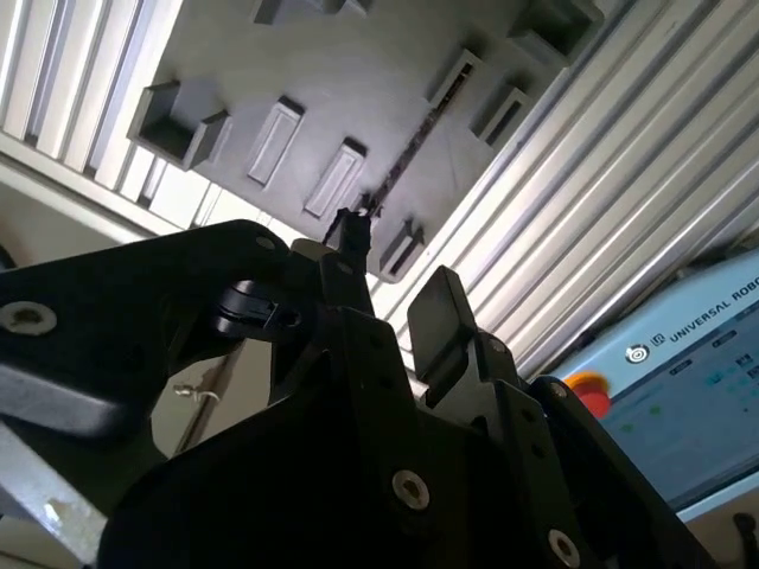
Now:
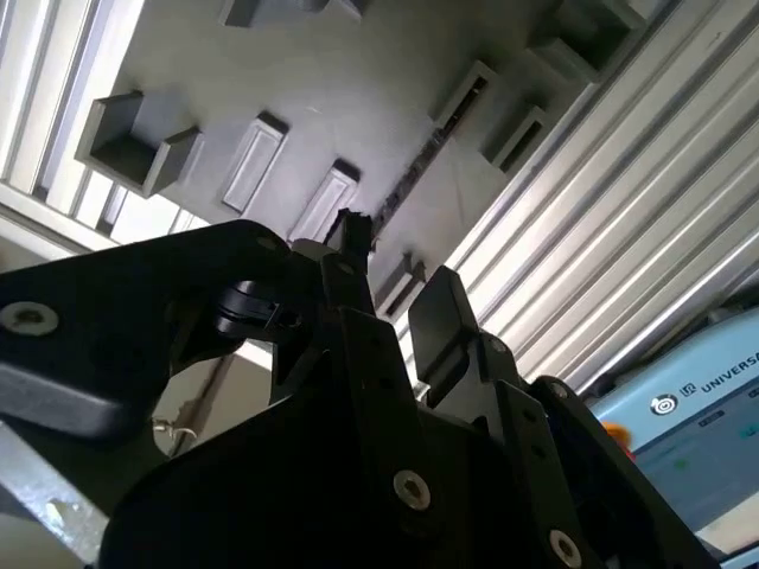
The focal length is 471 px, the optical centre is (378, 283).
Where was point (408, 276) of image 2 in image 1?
[409, 239]
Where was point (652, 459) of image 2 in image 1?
[629, 405]
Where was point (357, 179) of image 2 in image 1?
[364, 154]
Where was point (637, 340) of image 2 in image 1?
[614, 298]
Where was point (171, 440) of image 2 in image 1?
[196, 404]
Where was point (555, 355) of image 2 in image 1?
[541, 312]
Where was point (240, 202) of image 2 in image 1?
[263, 175]
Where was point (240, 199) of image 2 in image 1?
[263, 173]
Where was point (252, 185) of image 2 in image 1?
[273, 161]
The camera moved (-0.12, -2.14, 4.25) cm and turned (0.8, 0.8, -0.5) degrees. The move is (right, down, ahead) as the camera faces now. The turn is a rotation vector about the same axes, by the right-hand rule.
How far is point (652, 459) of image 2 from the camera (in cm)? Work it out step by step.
Match in image 1: (629, 405)
Lens distortion: small
With the camera's turn undone = (629, 405) rotated by (-0.8, -0.8, 0.5) degrees = (620, 413)
Shift in y = 413 − 459 = -46 px
Pixels from centre = 413 − 283 = 130 px
Depth = (focal length × move down − pixels from centre × move ahead) ÷ shift = (471 × (-2.14) − 130 × 4.25) ÷ (-46) = (-1007.94 − 552.5) ÷ (-46) = -1560.44 ÷ (-46) = 33.9 cm
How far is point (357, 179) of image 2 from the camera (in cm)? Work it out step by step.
Match in image 1: (364, 154)
Lens distortion: small
With the camera's turn undone = (364, 154) rotated by (-0.8, -0.8, 0.5) degrees = (359, 161)
Shift in y = 161 − 179 = -18 px
Pixels from centre = 161 − 283 = -122 px
Depth = (focal length × move down − pixels from centre × move ahead) ÷ shift = (471 × (-2.14) − (-122) × 4.25) ÷ (-18) = (-1007.94 − (-518.5)) ÷ (-18) = -489.44 ÷ (-18) = 27.2 cm
